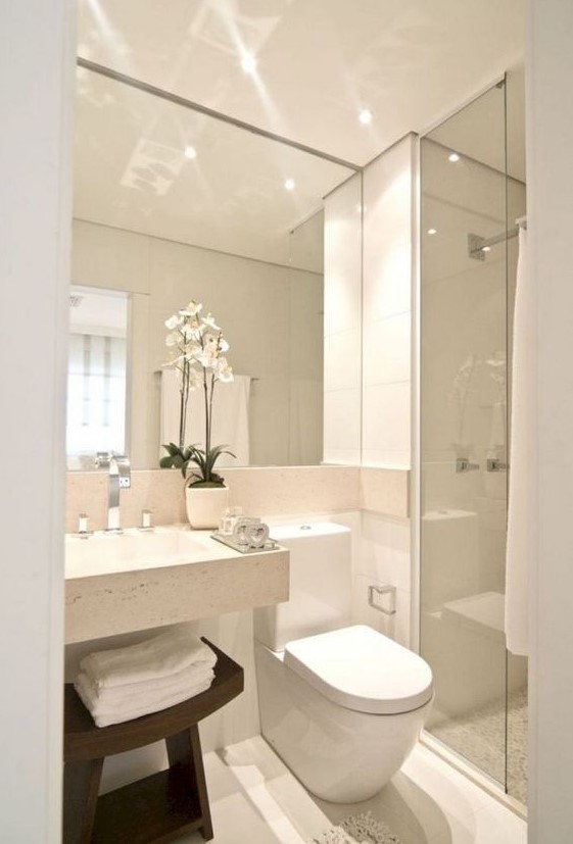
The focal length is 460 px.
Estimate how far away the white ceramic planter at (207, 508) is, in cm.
163.3
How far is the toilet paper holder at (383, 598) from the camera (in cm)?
200.6
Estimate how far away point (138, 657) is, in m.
1.31
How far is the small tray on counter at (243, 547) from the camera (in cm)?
139.0
